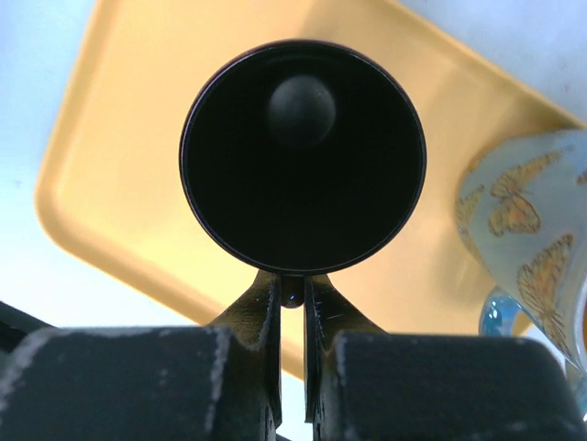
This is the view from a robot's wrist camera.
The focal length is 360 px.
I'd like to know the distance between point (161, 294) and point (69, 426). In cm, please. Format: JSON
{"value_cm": 22.9}
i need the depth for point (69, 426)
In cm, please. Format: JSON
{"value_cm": 3.0}
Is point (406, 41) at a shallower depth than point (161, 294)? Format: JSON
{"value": true}
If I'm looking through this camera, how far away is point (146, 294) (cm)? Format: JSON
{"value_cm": 23.9}
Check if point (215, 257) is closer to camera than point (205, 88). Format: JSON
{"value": false}
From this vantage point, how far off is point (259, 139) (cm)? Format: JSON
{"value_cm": 15.9}
